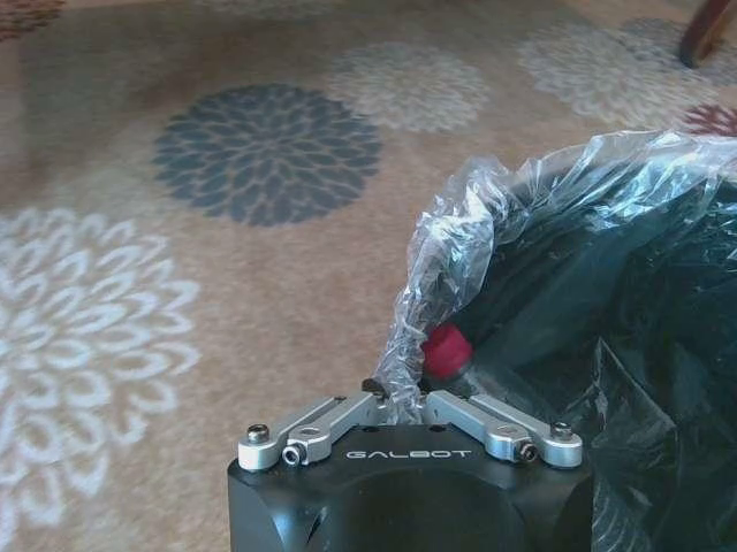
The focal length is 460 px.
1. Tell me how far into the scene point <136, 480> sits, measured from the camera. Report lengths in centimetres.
45.4
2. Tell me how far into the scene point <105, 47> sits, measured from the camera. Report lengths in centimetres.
92.2
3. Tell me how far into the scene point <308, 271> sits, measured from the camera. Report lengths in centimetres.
62.9
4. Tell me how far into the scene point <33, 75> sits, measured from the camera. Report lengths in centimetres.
84.4
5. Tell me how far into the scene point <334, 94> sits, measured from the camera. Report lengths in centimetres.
89.0
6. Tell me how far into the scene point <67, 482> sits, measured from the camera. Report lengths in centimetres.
44.7
